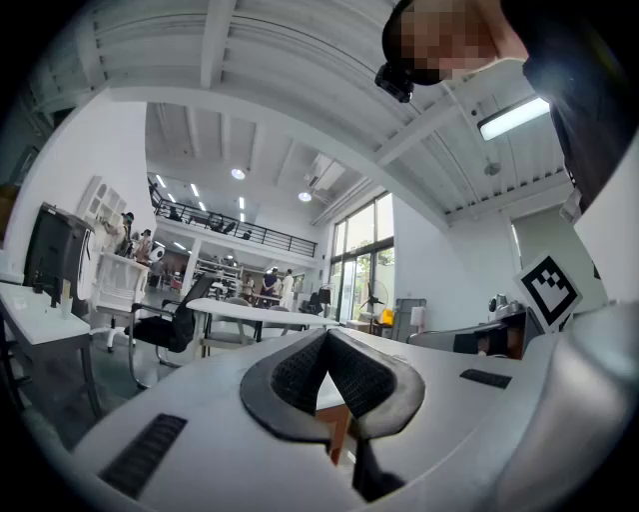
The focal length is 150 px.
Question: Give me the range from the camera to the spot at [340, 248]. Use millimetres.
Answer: It's 5808 mm away.

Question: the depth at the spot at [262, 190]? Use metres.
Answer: Somewhere near 5.90 m.

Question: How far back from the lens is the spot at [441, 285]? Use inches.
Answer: The depth is 84 in.

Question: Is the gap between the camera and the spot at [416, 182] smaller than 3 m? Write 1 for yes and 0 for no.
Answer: 1

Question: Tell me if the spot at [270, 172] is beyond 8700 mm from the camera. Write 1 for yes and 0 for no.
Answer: 0

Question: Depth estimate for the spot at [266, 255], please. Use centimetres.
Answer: It's 583 cm away.

